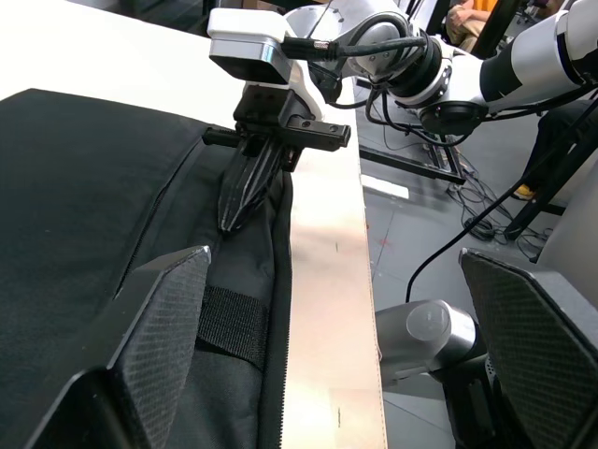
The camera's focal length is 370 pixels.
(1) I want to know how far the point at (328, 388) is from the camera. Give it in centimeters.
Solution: 23.1 cm
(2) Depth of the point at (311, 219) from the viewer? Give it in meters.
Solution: 0.341 m
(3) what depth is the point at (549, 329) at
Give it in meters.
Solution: 0.067 m
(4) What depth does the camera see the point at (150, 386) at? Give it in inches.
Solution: 2.6 in
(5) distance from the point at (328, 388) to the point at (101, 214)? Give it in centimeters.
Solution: 18.9 cm
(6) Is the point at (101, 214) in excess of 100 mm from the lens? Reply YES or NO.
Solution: YES
